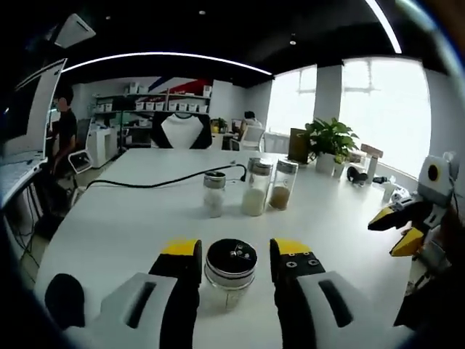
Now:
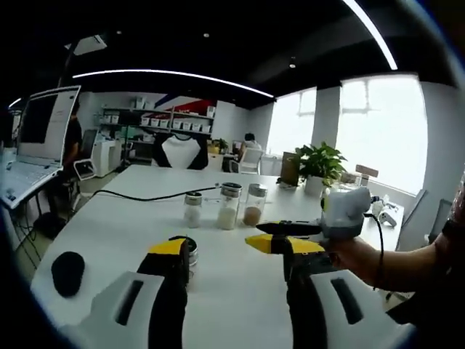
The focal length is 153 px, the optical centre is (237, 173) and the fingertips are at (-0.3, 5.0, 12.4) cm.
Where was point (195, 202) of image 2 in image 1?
[217, 184]
